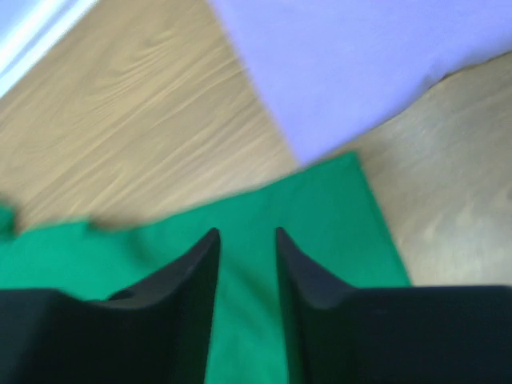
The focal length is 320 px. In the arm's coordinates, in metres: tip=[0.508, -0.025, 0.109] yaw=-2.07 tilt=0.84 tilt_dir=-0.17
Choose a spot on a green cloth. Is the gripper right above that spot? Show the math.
Green cloth: at (324, 204)
Spot straight below the gripper: (292, 209)
Error right in the picture ≈ 0.023 m
Error up in the picture ≈ 0.006 m
Picture right, in the arm's axes = (cos(yaw), sin(yaw)) = (cos(-2.07), sin(-2.07)) = (-0.479, -0.878)
Picture up, in the arm's axes = (-sin(yaw), cos(yaw)) = (0.878, -0.479)
Move = error right × picture right + error up × picture up = 0.023 × (-0.479, -0.878) + 0.006 × (0.878, -0.479) = (-0.006, -0.023) m
Goal = tip + move = (0.508, -0.025) + (-0.006, -0.023) = (0.502, -0.048) m
Distance to move = √((-0.006)² + (-0.023)²) = 0.024 m
Lined up (within 0.02 m)? 0.024 ≥ 0.02, so no
